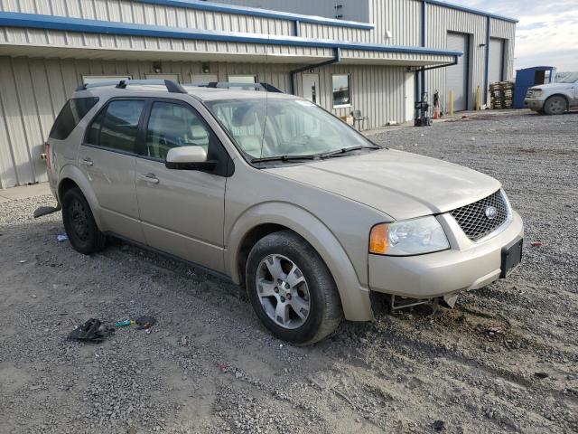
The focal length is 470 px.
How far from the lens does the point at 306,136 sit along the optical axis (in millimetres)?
4086

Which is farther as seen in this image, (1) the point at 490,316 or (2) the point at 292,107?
(2) the point at 292,107

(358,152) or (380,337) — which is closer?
(380,337)

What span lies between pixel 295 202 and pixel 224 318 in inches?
49.1

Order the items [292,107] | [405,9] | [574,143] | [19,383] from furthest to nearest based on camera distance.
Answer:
1. [405,9]
2. [574,143]
3. [292,107]
4. [19,383]

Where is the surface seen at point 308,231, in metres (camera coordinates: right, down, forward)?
(0.12, 0.09, 3.02)

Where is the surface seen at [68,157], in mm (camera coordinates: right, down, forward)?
(-2436, -653, 5227)

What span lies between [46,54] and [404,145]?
9577 millimetres

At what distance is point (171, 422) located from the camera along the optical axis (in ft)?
8.57

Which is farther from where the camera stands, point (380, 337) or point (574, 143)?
point (574, 143)

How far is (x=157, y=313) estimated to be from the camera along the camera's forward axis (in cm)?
393

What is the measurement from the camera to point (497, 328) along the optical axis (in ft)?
11.2

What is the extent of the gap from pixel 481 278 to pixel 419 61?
65.4 ft

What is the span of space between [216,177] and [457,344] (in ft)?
6.87

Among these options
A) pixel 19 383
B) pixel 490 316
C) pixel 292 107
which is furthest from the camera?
pixel 292 107

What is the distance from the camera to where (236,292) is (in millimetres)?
4250

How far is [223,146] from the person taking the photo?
11.8 ft

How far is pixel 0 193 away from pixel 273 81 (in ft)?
31.0

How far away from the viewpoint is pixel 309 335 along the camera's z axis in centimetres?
314

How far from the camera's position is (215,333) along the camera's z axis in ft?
11.7

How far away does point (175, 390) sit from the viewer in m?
2.89

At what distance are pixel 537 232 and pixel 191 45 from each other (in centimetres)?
922

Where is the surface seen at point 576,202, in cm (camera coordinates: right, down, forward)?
(401, -21, 661)
